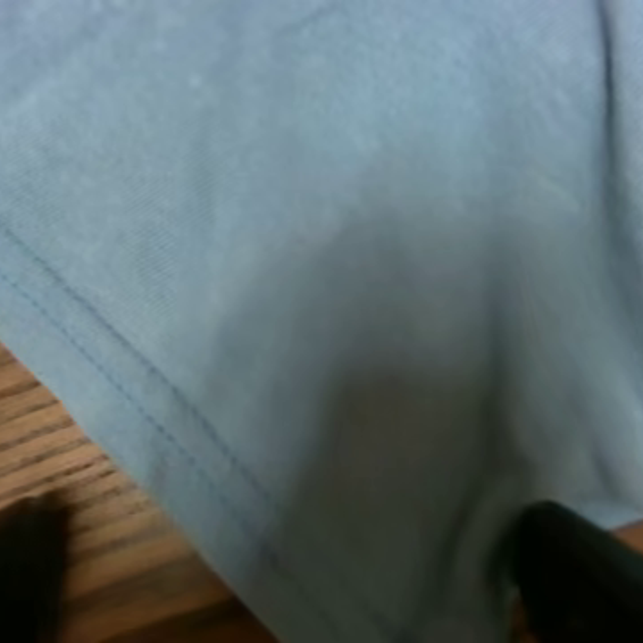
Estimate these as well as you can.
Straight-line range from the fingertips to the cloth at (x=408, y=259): 5 cm.
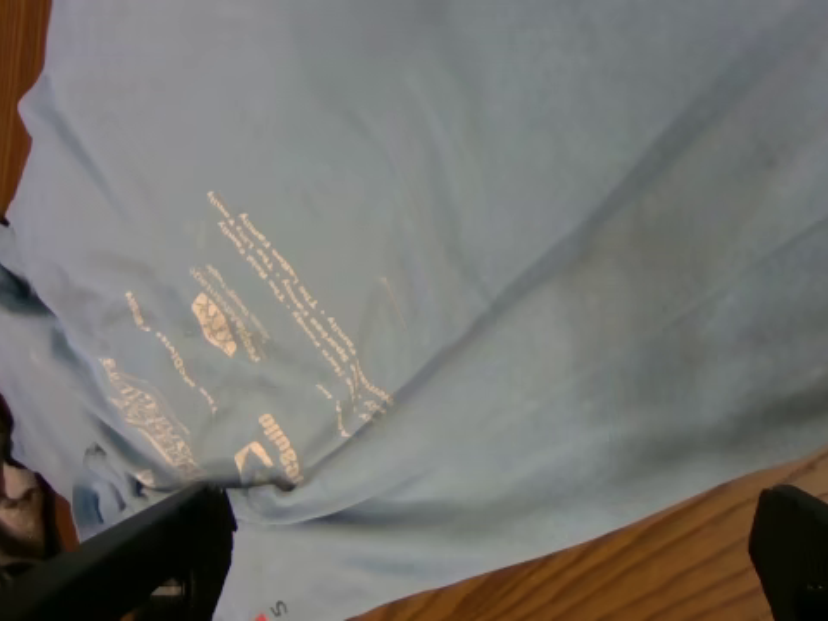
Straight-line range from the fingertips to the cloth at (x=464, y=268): 14 cm.
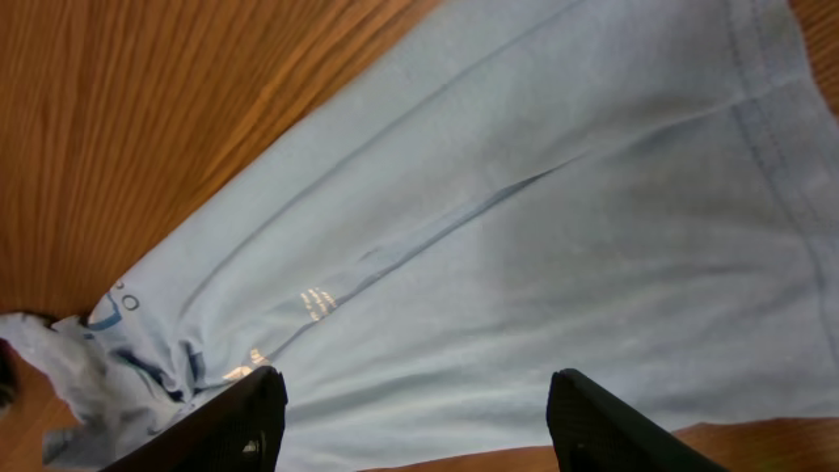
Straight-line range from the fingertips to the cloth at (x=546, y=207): 13 cm.
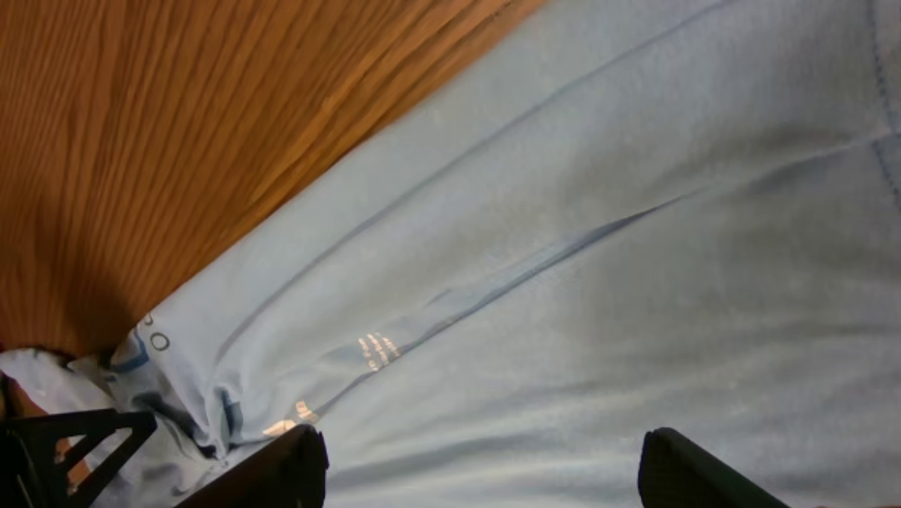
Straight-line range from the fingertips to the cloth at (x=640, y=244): 13 cm.
